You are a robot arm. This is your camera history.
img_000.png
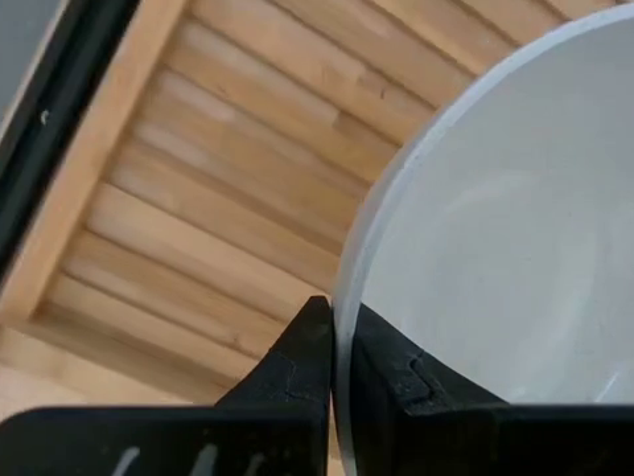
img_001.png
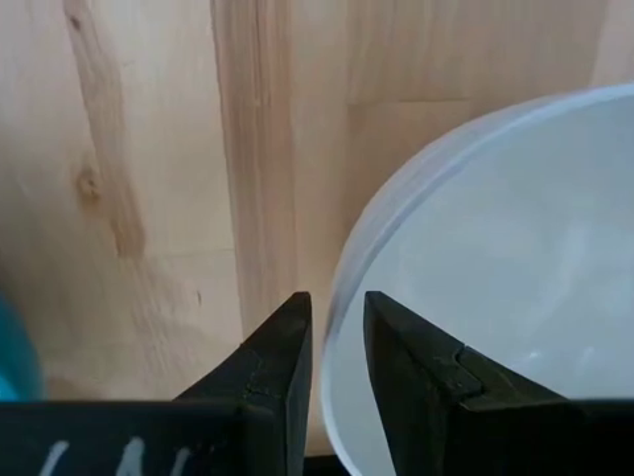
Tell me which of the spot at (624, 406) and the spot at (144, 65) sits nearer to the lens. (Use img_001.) It's the spot at (624, 406).
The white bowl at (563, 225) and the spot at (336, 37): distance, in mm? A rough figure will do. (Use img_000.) roughly 146 millimeters
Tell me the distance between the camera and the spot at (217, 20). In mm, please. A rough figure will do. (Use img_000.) The camera is 206 millimeters from the spot at (217, 20).
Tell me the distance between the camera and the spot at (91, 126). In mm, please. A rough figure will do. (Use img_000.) I'd estimate 196 millimeters.
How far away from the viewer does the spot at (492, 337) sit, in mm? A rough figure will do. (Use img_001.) Estimated at 186 millimeters.
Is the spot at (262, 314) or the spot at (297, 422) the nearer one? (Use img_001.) The spot at (297, 422) is closer.
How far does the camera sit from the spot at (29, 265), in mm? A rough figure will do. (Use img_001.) 163 millimeters, roughly.
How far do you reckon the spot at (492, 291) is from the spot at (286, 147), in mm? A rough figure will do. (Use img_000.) About 129 millimeters apart.
